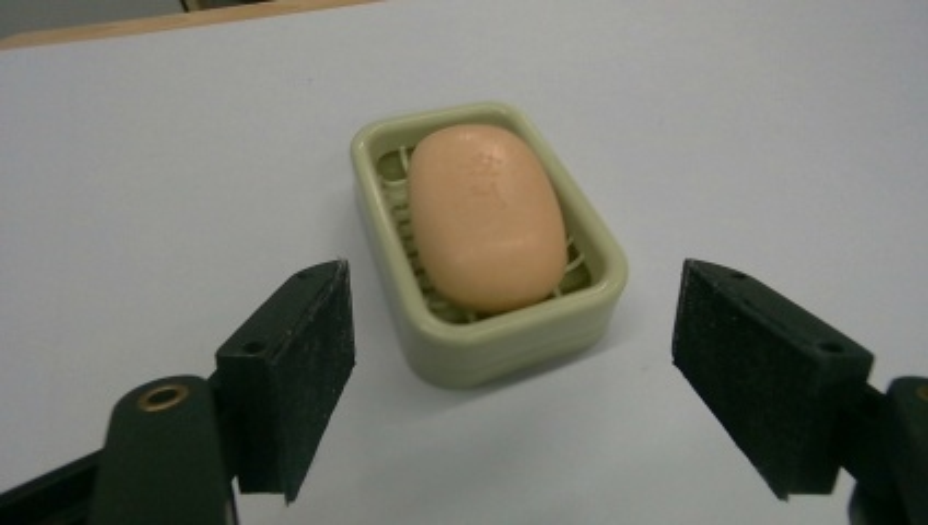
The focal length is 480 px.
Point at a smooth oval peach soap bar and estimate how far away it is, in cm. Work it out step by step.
Location: (484, 211)
Edges: (414, 231), (556, 203)
Size in the image = sqrt((556 - 414)**2 + (231 - 203)**2) = 145 px
Physical size ~ 5.3 cm
Depth = focal length * physical size / size in the image = 480 * 5.3 / 145 = 17.5 cm
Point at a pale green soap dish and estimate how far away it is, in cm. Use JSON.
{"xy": [465, 346], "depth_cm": 15.4}
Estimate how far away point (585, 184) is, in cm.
24.4
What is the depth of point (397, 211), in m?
0.202
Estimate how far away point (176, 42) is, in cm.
31.1
